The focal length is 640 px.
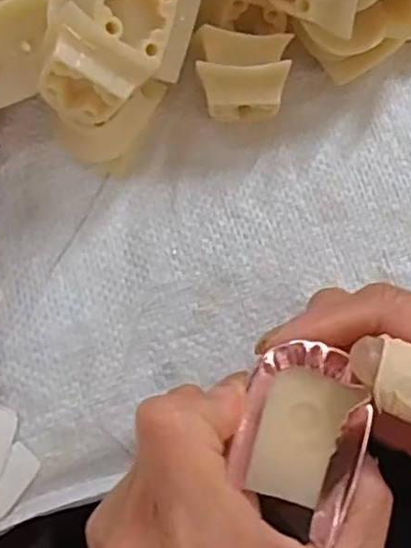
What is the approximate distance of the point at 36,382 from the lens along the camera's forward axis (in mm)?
273

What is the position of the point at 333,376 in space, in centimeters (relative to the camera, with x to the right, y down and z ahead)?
(3.9, 3.1, 19.6)

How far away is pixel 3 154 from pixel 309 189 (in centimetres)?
14.0

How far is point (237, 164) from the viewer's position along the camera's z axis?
0.291 metres

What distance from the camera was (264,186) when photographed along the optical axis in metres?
0.287

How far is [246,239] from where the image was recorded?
0.281 m

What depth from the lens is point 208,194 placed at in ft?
0.945

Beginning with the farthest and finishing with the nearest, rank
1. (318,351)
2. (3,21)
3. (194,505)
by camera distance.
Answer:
(3,21) > (318,351) > (194,505)

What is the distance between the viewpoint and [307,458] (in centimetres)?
19.7

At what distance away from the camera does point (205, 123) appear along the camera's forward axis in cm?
29.5

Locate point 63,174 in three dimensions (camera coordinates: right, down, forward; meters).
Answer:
(-0.064, -0.045, 0.295)

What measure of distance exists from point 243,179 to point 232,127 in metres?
0.026

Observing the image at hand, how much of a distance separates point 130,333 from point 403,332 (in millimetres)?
120

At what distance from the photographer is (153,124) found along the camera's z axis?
296 mm

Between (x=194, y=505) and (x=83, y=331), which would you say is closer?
(x=194, y=505)

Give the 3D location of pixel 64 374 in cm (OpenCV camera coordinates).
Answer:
(-5.7, 4.1, 27.3)

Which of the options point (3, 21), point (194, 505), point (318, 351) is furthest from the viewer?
point (3, 21)

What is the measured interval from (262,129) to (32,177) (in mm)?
107

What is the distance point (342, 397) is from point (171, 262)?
10.9 centimetres

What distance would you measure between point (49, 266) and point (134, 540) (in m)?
0.140

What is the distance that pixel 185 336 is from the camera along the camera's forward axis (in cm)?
27.4

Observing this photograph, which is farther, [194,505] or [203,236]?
[203,236]
